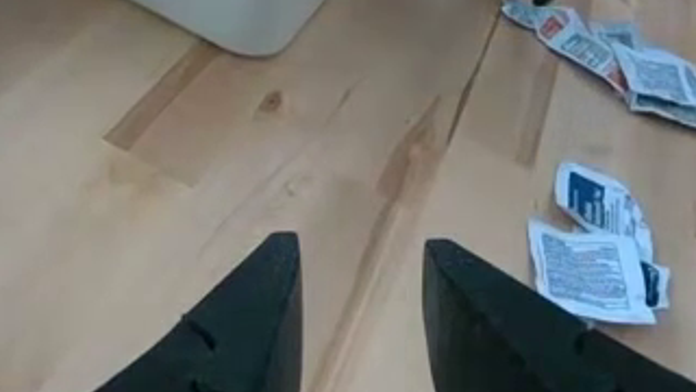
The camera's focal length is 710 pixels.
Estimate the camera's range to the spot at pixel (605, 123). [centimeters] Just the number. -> 42.1
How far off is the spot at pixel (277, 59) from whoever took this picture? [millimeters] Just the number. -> 366
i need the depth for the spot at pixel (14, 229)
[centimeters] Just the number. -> 26.2
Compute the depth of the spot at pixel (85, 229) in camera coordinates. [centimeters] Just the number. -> 27.2
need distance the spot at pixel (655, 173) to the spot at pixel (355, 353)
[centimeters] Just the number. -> 22.5
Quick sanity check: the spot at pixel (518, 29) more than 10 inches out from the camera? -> yes
